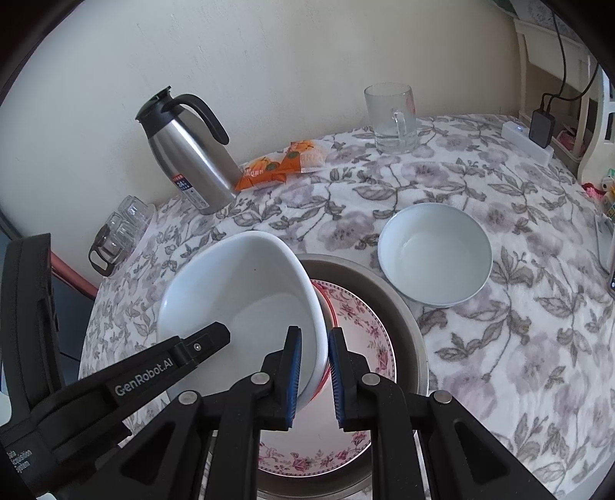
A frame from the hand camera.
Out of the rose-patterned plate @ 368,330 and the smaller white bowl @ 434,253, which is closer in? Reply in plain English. Closer: the rose-patterned plate
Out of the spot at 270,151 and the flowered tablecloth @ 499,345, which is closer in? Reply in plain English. Closer: the flowered tablecloth @ 499,345
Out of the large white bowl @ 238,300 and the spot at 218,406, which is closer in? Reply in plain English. Closer: the spot at 218,406
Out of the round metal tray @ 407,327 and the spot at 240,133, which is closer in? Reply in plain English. Closer: the round metal tray @ 407,327
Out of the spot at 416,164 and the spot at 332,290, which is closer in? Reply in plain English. Closer: the spot at 332,290
